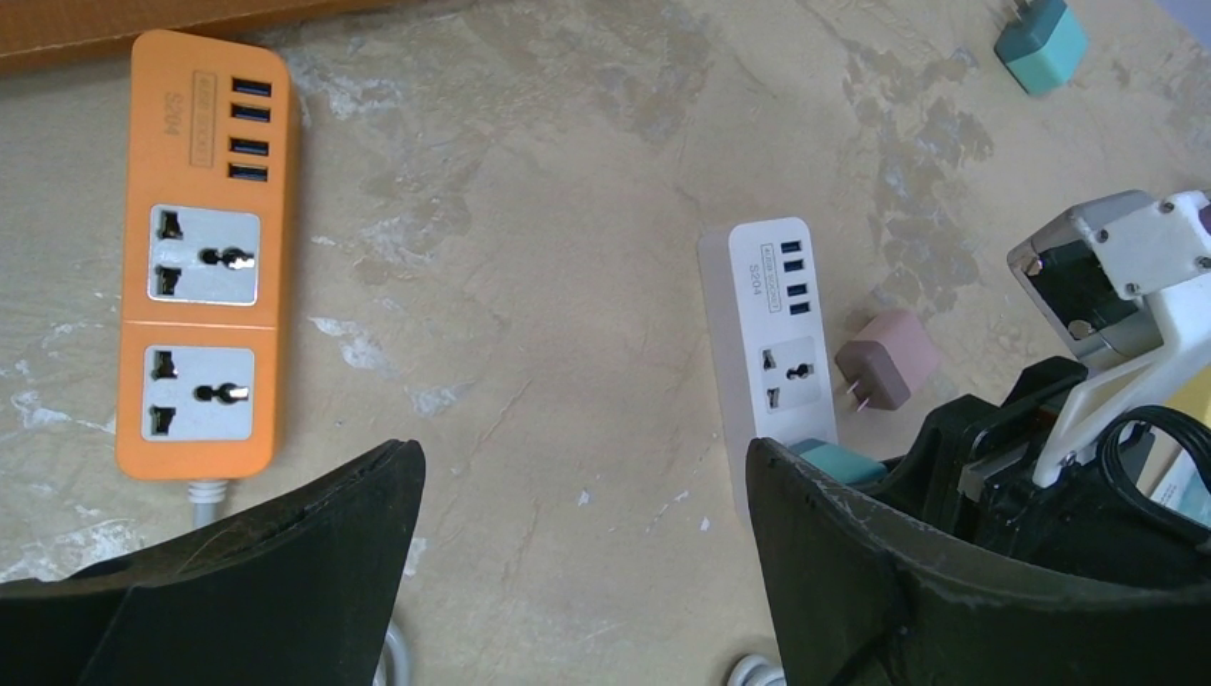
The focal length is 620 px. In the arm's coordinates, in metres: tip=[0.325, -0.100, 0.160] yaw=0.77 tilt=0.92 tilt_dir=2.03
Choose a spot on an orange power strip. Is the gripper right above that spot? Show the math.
Orange power strip: at (212, 93)
Going straight down, the gripper lands at: (480, 410)
Error right in the image: about -0.102 m
Error up in the image: about 0.117 m
Image right, in the arm's axes = (cos(yaw), sin(yaw)) = (cos(0.77), sin(0.77)) = (0.718, 0.696)
Image up, in the arm's axes = (-sin(yaw), cos(yaw)) = (-0.696, 0.718)
Move = error right * image right + error up * image up = -0.102 * (0.718, 0.696) + 0.117 * (-0.696, 0.718) = (-0.155, 0.013) m
New position = tip + move = (0.325, -0.100) + (-0.155, 0.013) = (0.170, -0.087) m
Distance to move = sqrt((-0.155)^2 + 0.013^2) = 0.156 m
Lined up (within 0.02 m)? 0.156 >= 0.02, so no
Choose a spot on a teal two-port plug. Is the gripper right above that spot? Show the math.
Teal two-port plug: at (1044, 42)
Going straight down, the gripper lands at: (480, 410)
Error right in the image: about 0.340 m
Error up in the image: about 0.222 m
Image right, in the arm's axes = (cos(yaw), sin(yaw)) = (cos(0.77), sin(0.77)) = (0.718, 0.696)
Image up, in the arm's axes = (-sin(yaw), cos(yaw)) = (-0.696, 0.718)
Move = error right * image right + error up * image up = 0.340 * (0.718, 0.696) + 0.222 * (-0.696, 0.718) = (0.090, 0.396) m
New position = tip + move = (0.325, -0.100) + (0.090, 0.396) = (0.415, 0.296) m
Distance to move = sqrt(0.090^2 + 0.396^2) = 0.406 m
Lined up (within 0.02 m)? 0.406 >= 0.02, so no
